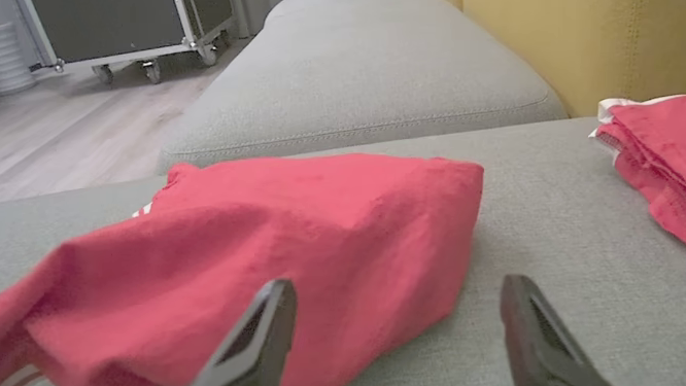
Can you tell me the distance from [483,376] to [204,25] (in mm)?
2866

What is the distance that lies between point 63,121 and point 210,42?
0.955 m

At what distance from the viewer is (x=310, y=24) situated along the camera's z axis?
120.2 centimetres

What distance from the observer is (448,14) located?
43.96 inches

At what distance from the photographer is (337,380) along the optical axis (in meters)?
0.189

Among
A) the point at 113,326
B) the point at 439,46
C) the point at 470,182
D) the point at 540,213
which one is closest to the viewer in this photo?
the point at 113,326

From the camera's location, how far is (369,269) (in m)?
0.209

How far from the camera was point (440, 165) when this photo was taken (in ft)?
0.839

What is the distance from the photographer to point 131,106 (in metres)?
2.375

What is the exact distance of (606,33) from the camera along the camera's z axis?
1.904 ft

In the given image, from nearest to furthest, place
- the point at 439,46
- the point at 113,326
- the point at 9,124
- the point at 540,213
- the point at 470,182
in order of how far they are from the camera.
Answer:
the point at 113,326
the point at 470,182
the point at 540,213
the point at 439,46
the point at 9,124

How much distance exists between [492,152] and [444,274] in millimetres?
202

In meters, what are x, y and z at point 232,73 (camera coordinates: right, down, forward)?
(-0.186, -0.200, 0.913)

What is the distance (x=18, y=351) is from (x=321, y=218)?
12.4 cm

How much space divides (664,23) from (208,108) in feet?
1.891

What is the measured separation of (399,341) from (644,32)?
509mm

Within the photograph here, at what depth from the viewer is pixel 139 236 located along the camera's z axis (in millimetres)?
197

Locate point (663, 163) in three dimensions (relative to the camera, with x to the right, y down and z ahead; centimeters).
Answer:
(17.9, -1.7, 27.0)

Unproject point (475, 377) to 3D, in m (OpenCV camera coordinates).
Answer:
(0.055, 0.076, 0.199)

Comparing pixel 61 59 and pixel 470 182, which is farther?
pixel 61 59

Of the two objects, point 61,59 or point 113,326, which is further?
point 61,59

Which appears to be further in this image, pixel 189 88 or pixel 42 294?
pixel 189 88

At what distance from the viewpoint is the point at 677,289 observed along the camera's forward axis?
223mm
